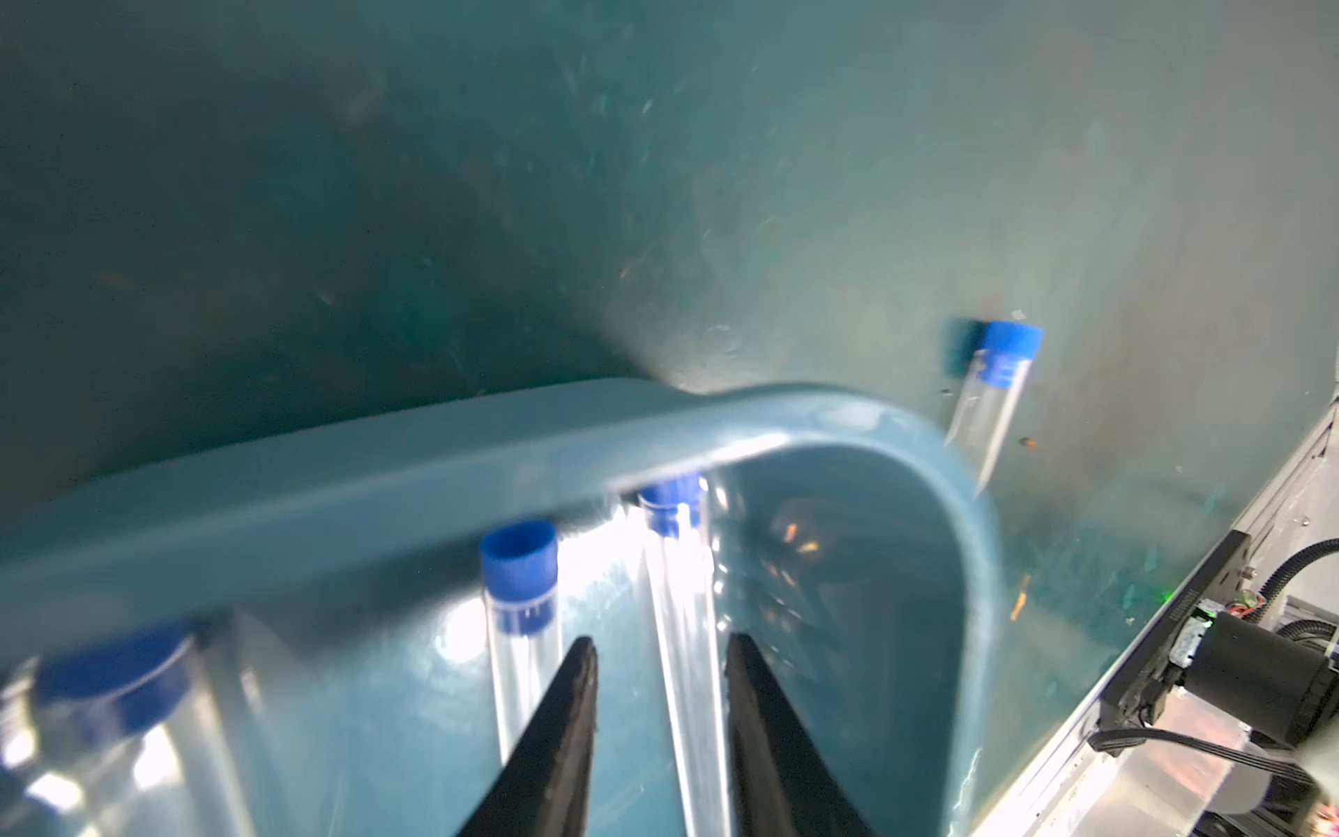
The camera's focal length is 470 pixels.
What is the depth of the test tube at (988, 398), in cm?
15.9
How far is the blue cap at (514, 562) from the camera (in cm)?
8.7
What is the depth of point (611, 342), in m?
0.106
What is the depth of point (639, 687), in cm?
13.0
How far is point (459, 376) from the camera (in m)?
0.094
